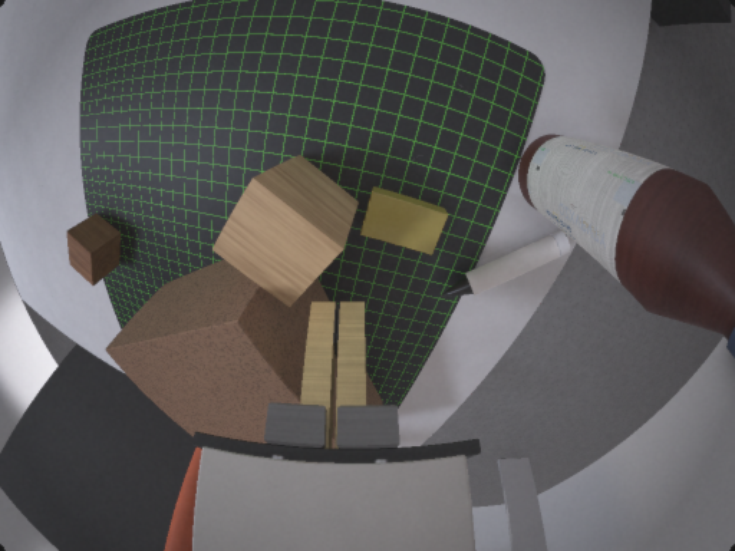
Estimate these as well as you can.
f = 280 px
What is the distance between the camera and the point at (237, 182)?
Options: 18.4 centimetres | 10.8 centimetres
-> 18.4 centimetres
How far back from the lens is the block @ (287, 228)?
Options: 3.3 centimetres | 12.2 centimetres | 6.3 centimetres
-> 12.2 centimetres
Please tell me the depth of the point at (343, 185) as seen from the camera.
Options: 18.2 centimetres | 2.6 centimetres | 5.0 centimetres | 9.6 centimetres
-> 18.2 centimetres
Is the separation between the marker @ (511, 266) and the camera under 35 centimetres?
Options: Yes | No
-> Yes
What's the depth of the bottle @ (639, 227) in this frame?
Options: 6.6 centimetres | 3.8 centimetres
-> 6.6 centimetres
